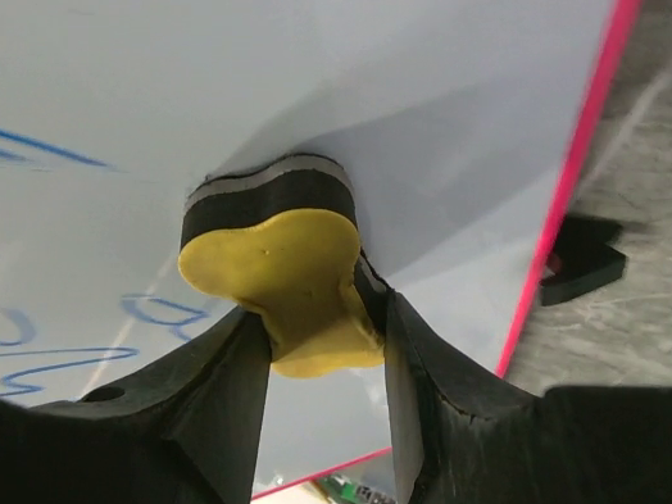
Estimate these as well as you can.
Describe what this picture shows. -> A black gripper holds a yellow and black bone-shaped eraser over a pink-edged whiteboard with marker scribbles, which lies on a grey marbled surface.
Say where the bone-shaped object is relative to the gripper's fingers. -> Between the gripper's fingers
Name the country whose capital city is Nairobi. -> Nairobi is the capital of Kenya.
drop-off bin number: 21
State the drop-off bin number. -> The drop-off bin number is 21.
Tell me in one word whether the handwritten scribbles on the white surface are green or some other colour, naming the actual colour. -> Blue
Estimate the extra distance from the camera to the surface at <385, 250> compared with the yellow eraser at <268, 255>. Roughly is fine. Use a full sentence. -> The distance from the camera to the surface at <385, 250> exceeds that to the yellow eraser at <268, 255> by 4 centimeters.
